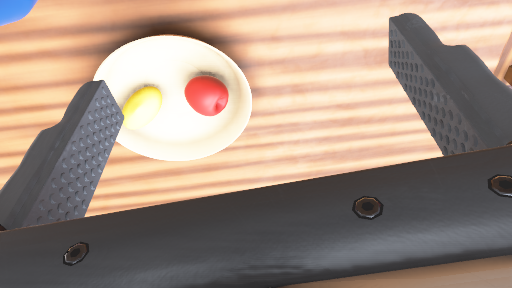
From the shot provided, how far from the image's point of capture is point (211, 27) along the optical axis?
1.599 ft

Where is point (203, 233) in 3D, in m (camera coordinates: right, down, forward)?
(-0.009, 0.015, 0.063)

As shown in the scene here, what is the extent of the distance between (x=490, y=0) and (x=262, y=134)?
14.64 inches

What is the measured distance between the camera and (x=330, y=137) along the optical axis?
0.651 m

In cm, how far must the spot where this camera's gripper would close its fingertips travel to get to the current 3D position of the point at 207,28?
36.4

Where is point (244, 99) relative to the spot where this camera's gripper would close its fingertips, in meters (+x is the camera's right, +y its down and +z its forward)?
(-0.012, -0.033, 0.376)

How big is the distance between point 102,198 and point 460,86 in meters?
0.698

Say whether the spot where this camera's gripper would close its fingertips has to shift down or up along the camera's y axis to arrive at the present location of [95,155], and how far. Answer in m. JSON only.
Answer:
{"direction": "down", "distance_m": 0.033}

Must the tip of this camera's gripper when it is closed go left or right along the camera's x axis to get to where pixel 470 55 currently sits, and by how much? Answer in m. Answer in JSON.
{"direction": "right", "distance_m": 0.065}

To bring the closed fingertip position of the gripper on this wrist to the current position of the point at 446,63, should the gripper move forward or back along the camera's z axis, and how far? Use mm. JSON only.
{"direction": "back", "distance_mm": 44}

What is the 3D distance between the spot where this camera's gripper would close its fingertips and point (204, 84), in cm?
35.3

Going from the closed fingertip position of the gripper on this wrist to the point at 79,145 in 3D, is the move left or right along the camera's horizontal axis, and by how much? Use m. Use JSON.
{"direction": "left", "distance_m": 0.055}

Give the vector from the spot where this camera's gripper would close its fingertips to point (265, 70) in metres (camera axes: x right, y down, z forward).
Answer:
(0.018, -0.077, 0.392)

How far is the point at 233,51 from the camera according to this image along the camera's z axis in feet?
1.690

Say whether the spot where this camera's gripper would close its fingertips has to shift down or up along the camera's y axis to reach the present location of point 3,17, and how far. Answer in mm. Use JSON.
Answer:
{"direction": "up", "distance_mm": 81}

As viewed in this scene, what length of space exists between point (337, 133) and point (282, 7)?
25.2cm

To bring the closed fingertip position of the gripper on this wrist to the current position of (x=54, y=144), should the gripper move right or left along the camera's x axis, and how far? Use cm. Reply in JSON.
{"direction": "left", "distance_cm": 5.9}

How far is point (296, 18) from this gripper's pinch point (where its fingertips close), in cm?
37.2

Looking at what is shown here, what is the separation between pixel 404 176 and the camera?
0.207ft

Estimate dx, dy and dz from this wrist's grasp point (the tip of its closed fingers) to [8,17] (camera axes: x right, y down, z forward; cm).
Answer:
(-21.5, -8.3, 18.4)
